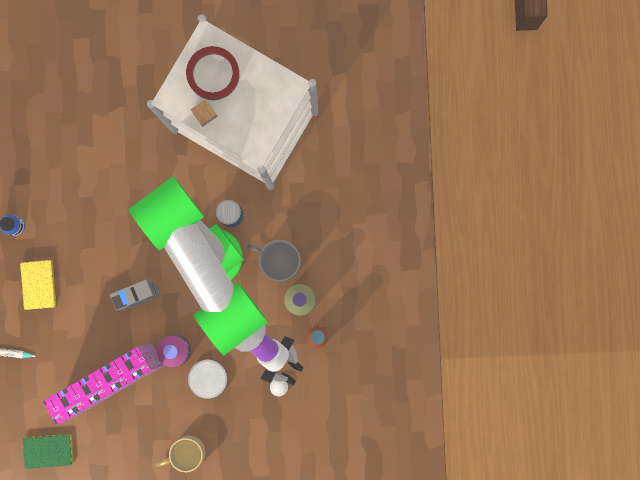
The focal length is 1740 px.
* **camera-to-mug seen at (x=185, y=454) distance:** 3.82 m.
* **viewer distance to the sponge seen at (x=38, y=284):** 3.81 m.
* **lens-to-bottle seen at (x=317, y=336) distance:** 3.69 m.
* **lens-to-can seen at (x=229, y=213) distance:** 3.71 m.
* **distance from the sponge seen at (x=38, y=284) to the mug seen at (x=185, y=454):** 0.49 m.
